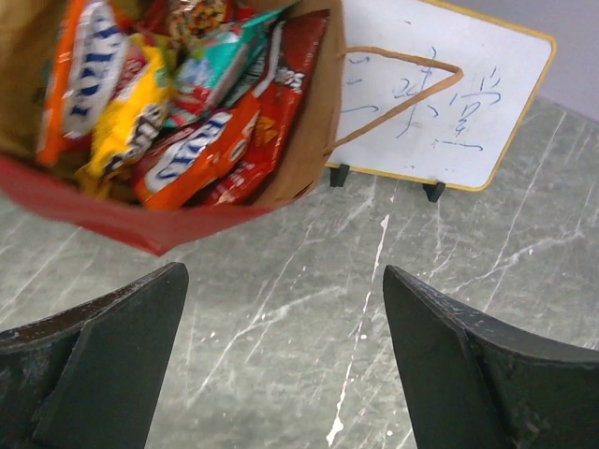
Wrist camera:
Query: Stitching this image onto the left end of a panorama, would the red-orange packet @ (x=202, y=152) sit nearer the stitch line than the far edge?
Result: no
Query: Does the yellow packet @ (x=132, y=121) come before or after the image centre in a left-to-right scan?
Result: before
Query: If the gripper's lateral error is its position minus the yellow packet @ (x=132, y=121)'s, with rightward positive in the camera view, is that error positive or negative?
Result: positive
